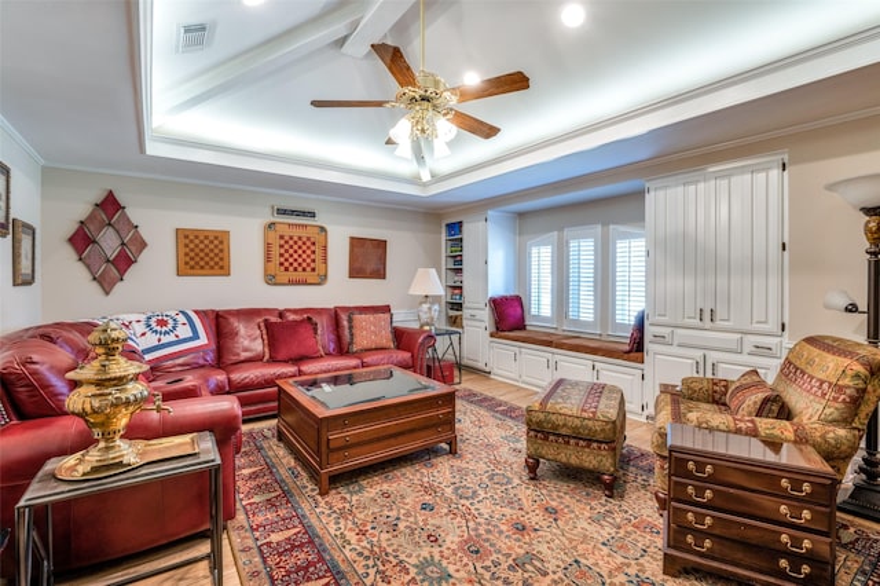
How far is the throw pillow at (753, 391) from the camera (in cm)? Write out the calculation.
Edge pixels: (726, 401), (785, 401)
Physical size ≈ 31.5 cm
Size in the image = 785 - 726 = 59 px
Focal length ≈ 400 px
Distance = focal length · physical size / size in the image = 400 · 31.5 / 59 = 213.6 cm
